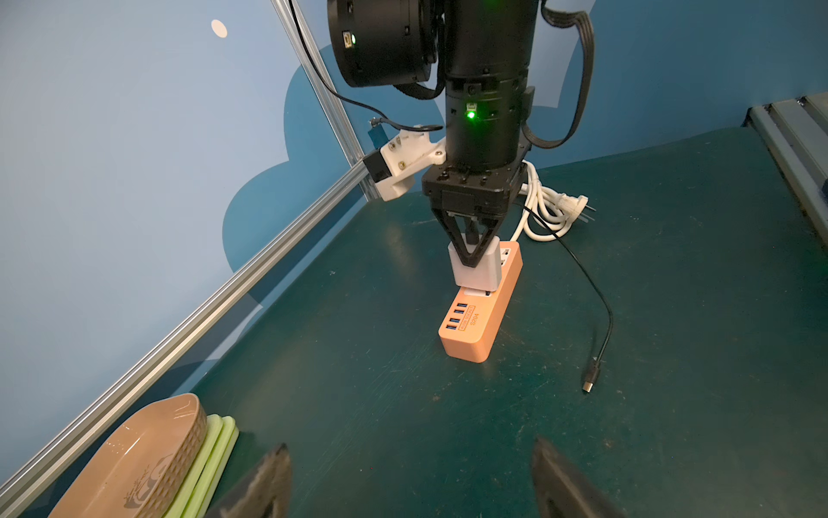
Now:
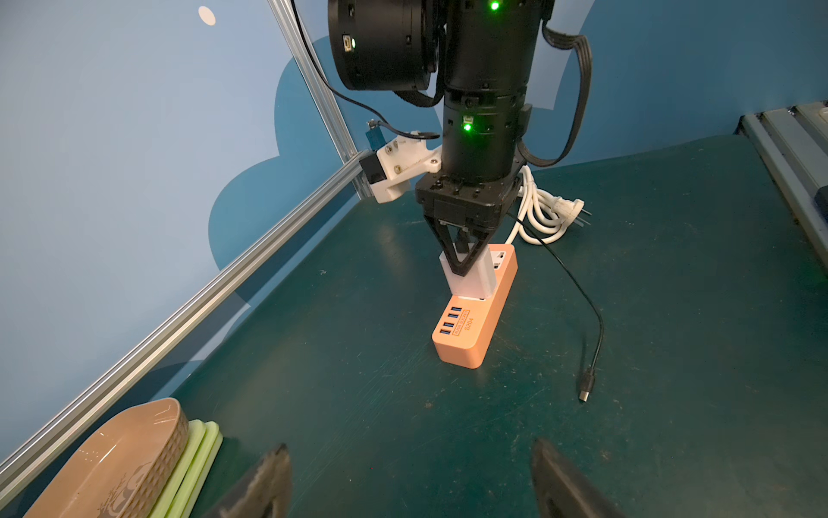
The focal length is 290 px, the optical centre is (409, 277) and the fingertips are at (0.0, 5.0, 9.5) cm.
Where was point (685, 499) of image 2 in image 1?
[686, 485]
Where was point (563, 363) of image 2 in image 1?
[567, 356]
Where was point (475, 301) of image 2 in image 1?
[480, 297]
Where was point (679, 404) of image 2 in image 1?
[682, 394]
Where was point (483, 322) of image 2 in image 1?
[489, 317]
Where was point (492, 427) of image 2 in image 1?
[497, 418]
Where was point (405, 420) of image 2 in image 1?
[413, 413]
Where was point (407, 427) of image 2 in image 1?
[415, 420]
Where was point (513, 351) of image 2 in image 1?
[518, 345]
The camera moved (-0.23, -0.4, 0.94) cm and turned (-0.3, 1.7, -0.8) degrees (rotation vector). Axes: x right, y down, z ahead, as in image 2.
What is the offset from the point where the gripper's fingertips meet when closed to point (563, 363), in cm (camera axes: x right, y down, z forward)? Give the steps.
In image 1: (567, 356)
Lens distortion: small
Corrected for the turn = (567, 356) rotated by (0.3, -1.7, 0.8) degrees = (555, 355)
Parallax in x = 555 - 563 = -8 px, too small to triangulate
Estimated depth: about 26.0 cm
Right of the camera: about 13.8 cm
Down from the camera: about 7.1 cm
Offset = (right, down, depth) - fingertips = (13.8, 7.1, 26.0) - (0.0, 5.0, 9.5) = (13.8, 2.1, 16.5) cm
Between the fingers? no
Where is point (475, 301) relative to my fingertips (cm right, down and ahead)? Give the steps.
In image 1: (480, 297)
Lens distortion: small
Corrected for the turn = (480, 297) rotated by (0.3, -1.7, 0.8) degrees = (471, 296)
Parallax in y = 296 - 301 = -5 px, too small to triangulate
Estimated depth: about 31.1 cm
Right of the camera: about 7.0 cm
Down from the camera: about 2.4 cm
Offset = (right, down, depth) - fingertips = (7.0, 2.4, 31.1) - (0.0, 5.0, 9.5) = (7.0, -2.6, 21.6) cm
Between the fingers? no
